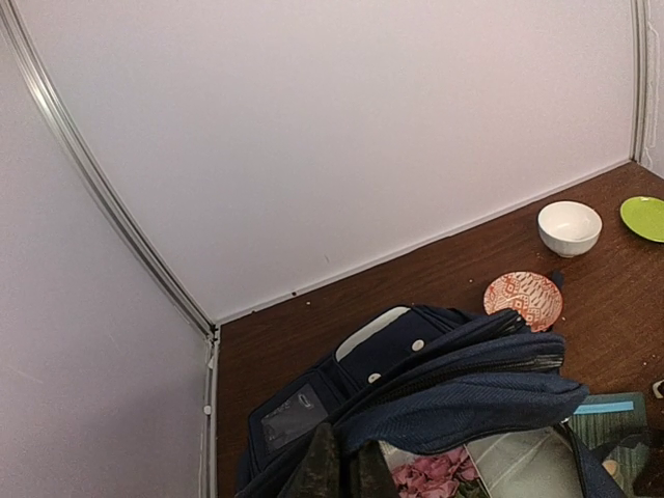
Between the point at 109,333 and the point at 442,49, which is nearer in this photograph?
the point at 109,333

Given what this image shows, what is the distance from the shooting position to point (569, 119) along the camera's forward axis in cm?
62.1

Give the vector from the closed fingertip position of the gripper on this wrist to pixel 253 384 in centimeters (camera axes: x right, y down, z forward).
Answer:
(-15.2, 16.4, 47.5)

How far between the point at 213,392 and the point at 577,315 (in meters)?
0.637

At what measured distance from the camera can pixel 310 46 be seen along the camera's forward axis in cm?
47.8

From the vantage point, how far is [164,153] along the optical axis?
0.524m

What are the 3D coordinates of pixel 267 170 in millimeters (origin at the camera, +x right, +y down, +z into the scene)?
(-127, -154, 582)

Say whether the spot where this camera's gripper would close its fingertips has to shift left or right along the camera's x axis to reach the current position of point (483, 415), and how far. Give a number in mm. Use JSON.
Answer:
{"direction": "right", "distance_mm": 41}

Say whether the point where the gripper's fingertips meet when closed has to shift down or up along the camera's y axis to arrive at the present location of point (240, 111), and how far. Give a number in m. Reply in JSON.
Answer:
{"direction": "up", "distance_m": 0.293}

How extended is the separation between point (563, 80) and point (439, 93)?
308 millimetres

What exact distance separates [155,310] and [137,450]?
10.71 inches

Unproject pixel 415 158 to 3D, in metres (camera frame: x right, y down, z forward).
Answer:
(0.138, -0.188, 0.619)

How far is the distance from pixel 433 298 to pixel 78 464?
587mm

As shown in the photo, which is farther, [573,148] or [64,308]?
[573,148]

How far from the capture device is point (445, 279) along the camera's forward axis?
61.6 centimetres

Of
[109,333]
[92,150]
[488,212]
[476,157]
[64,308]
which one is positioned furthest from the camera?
[488,212]

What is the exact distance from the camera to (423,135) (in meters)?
0.598

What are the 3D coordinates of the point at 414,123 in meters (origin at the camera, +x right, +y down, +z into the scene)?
(0.131, -0.242, 0.582)

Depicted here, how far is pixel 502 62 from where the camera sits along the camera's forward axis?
535 millimetres

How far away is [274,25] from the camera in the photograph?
1.470 feet

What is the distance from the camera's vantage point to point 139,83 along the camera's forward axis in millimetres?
448

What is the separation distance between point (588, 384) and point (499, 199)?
0.450 m

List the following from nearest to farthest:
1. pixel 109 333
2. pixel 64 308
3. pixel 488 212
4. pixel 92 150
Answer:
pixel 64 308, pixel 109 333, pixel 92 150, pixel 488 212

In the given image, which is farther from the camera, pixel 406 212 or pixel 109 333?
pixel 406 212

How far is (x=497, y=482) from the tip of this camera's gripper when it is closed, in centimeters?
24.1

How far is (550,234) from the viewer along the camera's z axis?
51.7 cm

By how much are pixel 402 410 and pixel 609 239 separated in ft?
2.240
